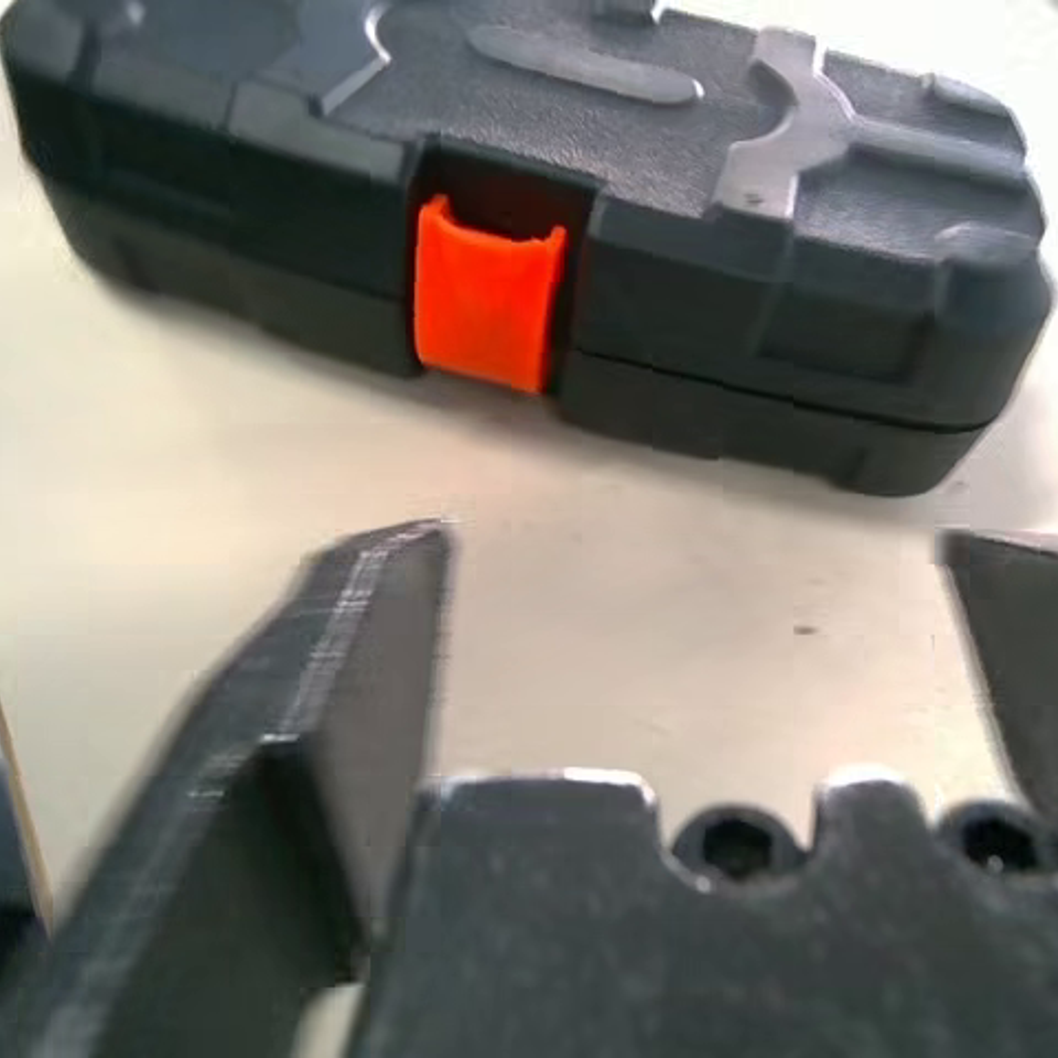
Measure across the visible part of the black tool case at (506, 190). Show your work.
Actual size ≈ 22.2 cm
Edge pixels: (5, 78), (1048, 312)
Size in pixels = sqrt((1048 - 5)^2 + (312 - 78)^2) = 1069 px
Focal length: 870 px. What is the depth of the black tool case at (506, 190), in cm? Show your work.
Distance = focal length * actual size / size in pixels = 870 * 22.2 / 1069 = 18.1 cm
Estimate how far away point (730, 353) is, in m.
0.18
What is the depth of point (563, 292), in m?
0.18
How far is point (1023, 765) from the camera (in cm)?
8.6
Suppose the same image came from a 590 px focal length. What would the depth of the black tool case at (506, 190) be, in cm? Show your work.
Distance = focal length * actual size / size in pixels = 590 * 22.2 / 1069 = 12.3 cm
